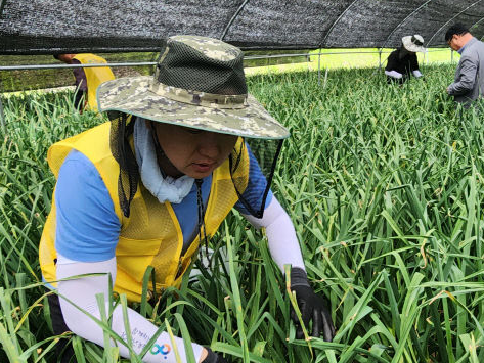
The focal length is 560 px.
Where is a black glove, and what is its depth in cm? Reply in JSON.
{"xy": [310, 308], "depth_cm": 118.7}
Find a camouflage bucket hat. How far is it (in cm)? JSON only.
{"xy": [193, 90], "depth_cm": 101.5}
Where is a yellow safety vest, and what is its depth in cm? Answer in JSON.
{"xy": [144, 218], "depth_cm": 113.9}
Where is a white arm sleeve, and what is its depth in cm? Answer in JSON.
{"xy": [89, 312], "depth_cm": 103.9}
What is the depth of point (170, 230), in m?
1.20
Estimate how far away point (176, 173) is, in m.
1.10
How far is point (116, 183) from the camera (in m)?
1.05
